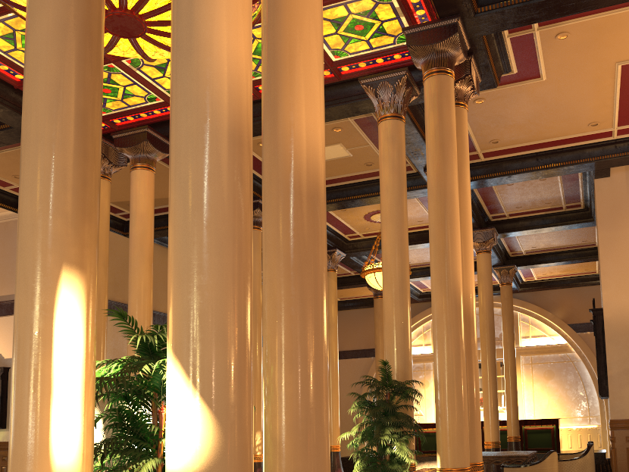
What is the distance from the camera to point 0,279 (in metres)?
14.9

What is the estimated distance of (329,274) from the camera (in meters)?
16.9

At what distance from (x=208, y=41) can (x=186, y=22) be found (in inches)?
5.3

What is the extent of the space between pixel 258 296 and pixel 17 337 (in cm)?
1010

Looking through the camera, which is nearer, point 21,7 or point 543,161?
point 21,7

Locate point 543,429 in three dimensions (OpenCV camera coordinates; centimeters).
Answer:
(709, 587, 1915)

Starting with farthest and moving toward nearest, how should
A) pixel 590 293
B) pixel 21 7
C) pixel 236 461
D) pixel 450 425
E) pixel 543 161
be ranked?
pixel 590 293 → pixel 543 161 → pixel 21 7 → pixel 450 425 → pixel 236 461

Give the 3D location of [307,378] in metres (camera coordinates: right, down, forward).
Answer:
(-0.03, 0.72, 3.30)

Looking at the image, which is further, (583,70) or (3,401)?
(3,401)

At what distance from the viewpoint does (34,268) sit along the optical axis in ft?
9.89

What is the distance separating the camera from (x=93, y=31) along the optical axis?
3440 millimetres

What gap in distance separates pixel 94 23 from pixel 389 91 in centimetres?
585

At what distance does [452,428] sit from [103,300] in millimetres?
5943

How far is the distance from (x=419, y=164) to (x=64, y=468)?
972cm

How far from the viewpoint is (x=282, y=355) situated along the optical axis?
10.9ft

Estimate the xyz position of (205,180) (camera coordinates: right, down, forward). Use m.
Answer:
(-0.44, -0.21, 2.77)

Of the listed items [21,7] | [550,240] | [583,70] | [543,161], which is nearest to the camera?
[21,7]

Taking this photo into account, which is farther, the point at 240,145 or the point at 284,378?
the point at 284,378

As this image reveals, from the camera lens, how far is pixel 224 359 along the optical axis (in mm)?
2582

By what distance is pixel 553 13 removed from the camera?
7.70m

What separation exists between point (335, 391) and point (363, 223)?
4198 millimetres

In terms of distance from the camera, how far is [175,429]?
99.4 inches

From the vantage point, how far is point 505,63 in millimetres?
9174
